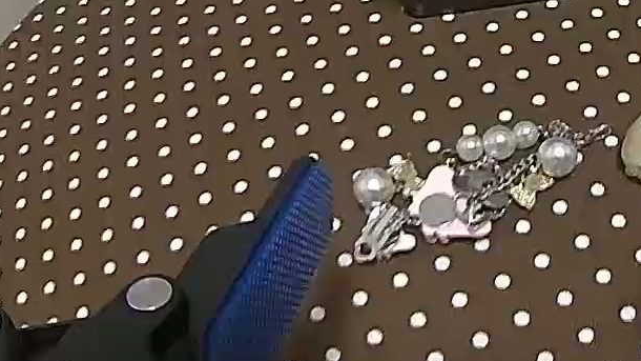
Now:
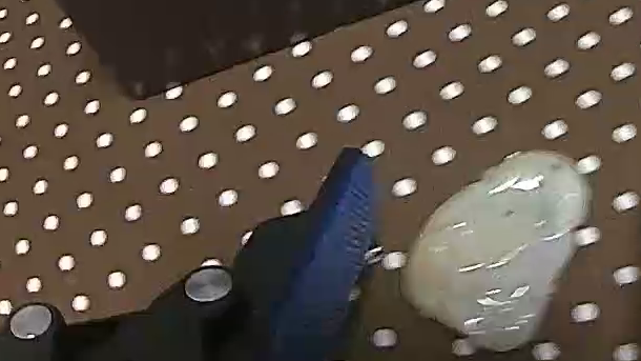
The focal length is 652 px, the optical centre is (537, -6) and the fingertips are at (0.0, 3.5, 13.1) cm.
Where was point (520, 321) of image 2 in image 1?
out of view
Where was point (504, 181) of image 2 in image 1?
out of view
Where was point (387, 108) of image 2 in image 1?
[613, 48]
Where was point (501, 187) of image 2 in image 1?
out of view
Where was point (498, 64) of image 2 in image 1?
out of view
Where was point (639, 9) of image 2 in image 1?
out of view
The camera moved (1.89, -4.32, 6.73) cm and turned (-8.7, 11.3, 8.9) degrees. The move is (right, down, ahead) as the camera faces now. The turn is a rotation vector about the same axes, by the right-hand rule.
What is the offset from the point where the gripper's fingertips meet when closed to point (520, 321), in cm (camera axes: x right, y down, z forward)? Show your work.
Same point in image 1: out of view, so can't triangulate
Depth by eye ≈ 11.6 cm
Right of the camera ≈ -0.3 cm
Down from the camera ≈ 6.4 cm
From the fingertips = (right, down, depth) − fingertips = (-0.3, 6.4, 11.6) − (0.0, 3.5, 13.1) = (-0.3, 2.9, -1.5) cm
Between the fingers? no
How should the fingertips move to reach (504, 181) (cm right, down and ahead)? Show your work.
Same point in image 1: out of view, so can't triangulate
Depth by eye ≈ 13.3 cm
Right of the camera = (x − centre x) × depth / focal length = (504 − 537) × 13.3 / 652 = -0.7 cm
Down from the camera = (y − centre y) × depth / focal length = (181 − (-6)) × 13.3 / 652 = 3.8 cm
From the fingertips = (right, down, depth) − fingertips = (-0.7, 3.8, 13.3) − (0.0, 3.5, 13.1) = (-0.7, 0.3, 0.2) cm
Between the fingers? yes
